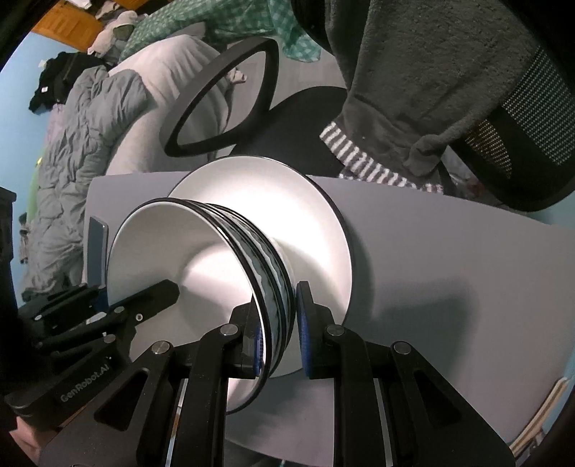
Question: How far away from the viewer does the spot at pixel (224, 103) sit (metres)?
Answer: 0.868 m

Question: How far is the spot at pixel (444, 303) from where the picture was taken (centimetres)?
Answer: 13.6 cm

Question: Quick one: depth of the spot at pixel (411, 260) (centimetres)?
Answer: 14.6 cm

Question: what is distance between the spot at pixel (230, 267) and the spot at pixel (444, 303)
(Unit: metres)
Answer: 0.170 m

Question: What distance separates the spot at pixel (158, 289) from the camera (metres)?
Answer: 0.117 m

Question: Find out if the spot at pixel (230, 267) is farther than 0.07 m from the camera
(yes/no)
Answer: yes

